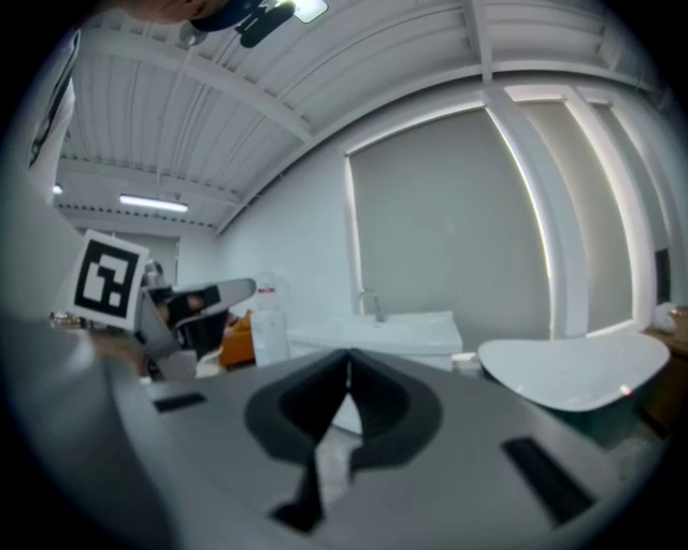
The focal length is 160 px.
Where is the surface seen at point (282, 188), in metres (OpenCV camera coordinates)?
(-0.910, -1.185, 2.052)

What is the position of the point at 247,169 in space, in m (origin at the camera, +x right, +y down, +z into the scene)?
(-1.495, -1.563, 1.985)

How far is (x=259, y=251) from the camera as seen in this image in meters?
2.306

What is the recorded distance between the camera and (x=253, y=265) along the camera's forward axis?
95.04 inches

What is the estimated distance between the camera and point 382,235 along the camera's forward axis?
1.422 metres

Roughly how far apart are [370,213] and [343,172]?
0.523 m

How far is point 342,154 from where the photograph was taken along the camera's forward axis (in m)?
1.555

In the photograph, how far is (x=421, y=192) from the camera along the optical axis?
121.6 centimetres

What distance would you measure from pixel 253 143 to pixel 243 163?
0.437 metres

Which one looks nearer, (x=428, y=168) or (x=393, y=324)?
(x=393, y=324)

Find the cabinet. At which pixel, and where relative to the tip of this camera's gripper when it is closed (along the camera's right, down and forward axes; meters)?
(388, 336), offset (0.216, 0.269, 0.660)

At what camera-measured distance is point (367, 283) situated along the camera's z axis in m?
1.493

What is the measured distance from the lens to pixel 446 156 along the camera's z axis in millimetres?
1078

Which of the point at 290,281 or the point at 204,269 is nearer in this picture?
the point at 290,281

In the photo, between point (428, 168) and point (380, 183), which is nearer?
point (428, 168)

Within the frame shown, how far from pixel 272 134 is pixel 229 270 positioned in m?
2.804

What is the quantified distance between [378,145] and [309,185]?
2.930 ft

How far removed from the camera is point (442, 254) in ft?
3.711
